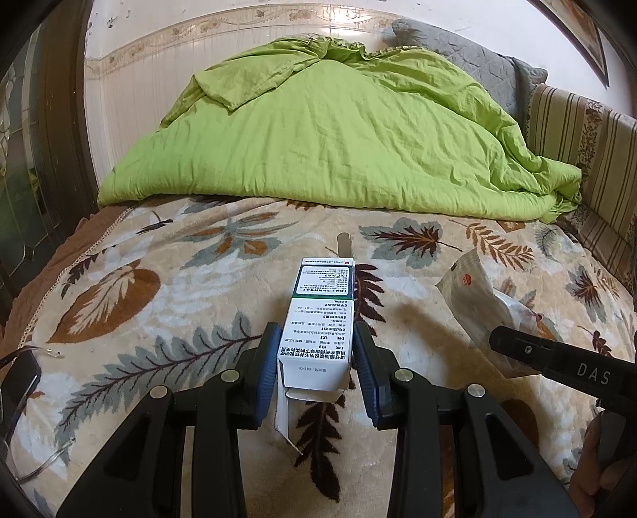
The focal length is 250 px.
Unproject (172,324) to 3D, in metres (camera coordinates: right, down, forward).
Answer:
(-0.134, 0.054, 0.193)

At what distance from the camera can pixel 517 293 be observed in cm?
24.6

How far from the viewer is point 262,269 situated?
0.768ft

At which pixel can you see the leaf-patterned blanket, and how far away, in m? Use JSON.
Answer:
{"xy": [159, 287], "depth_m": 0.227}

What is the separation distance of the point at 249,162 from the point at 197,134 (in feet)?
0.420

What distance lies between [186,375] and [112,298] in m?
0.142

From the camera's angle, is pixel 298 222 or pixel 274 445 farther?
pixel 298 222

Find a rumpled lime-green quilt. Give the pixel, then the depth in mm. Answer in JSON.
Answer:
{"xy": [339, 132], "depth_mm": 402}

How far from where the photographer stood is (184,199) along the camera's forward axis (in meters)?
0.396

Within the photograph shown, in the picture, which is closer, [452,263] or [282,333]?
[282,333]

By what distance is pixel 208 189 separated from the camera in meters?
0.383

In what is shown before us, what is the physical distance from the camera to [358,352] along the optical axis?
100mm

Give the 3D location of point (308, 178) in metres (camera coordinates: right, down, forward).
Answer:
(-0.015, -0.146, 0.393)

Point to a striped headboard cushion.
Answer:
(589,148)

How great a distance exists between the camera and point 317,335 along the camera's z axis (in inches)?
4.39

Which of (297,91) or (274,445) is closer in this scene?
(274,445)

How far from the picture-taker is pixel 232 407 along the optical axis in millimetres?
65

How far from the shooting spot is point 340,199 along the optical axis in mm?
404

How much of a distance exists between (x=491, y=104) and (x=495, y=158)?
18.4 centimetres

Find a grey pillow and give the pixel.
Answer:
[470,52]

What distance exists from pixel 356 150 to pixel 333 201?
10.9cm
